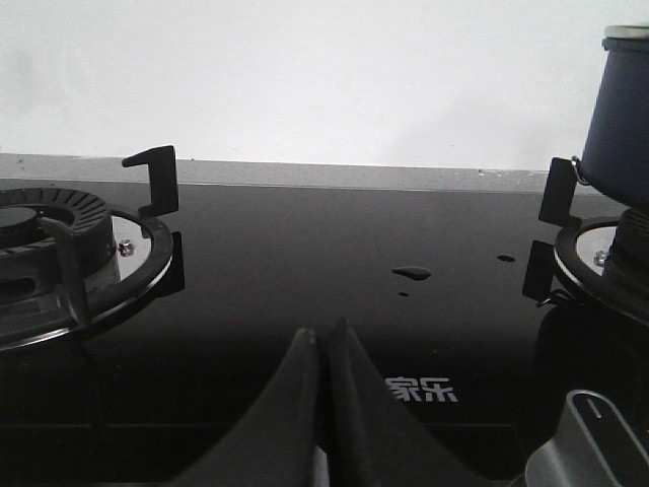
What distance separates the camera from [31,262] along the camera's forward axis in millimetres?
256

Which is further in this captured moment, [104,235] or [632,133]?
[104,235]

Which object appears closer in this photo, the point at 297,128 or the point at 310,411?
the point at 310,411

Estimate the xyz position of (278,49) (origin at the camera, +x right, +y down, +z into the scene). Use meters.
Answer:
(-0.048, -0.174, 0.505)

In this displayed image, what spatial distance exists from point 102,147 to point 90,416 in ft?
1.281

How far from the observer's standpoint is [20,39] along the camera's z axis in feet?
1.590

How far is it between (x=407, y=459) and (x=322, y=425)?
0.105 ft

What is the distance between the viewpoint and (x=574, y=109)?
55.3cm

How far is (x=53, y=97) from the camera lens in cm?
50.8

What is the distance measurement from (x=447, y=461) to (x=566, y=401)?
0.621 feet

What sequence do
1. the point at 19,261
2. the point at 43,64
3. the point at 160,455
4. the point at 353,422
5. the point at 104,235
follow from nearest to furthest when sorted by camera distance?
the point at 353,422, the point at 160,455, the point at 19,261, the point at 104,235, the point at 43,64

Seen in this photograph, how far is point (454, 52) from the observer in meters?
0.521

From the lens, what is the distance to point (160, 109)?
520 mm

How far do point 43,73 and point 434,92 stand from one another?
399mm

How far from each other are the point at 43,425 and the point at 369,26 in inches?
17.40

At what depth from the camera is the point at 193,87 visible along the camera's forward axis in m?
0.513

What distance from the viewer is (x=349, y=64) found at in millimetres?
517

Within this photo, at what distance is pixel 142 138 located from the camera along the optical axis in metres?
0.530

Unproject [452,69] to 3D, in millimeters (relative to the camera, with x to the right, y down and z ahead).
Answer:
(134, -160, 527)

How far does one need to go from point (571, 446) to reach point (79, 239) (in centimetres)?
25.6

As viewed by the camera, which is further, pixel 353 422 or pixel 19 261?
pixel 19 261

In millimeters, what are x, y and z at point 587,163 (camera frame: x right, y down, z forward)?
(161, -35, 308)

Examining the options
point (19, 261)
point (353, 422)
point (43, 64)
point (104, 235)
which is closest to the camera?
point (353, 422)
